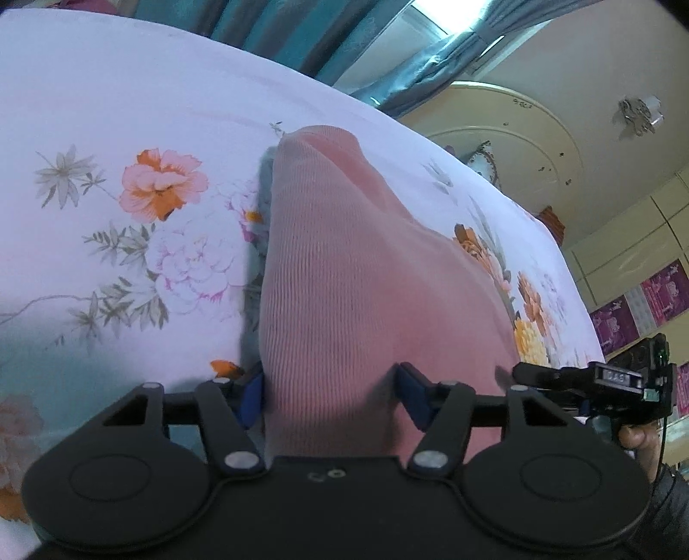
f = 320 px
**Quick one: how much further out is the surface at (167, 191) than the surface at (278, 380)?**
approx. 31 mm

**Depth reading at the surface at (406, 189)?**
approx. 326 mm

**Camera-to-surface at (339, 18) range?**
approx. 784 mm

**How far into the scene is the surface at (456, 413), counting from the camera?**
approx. 80 mm

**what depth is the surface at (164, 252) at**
approx. 142 mm

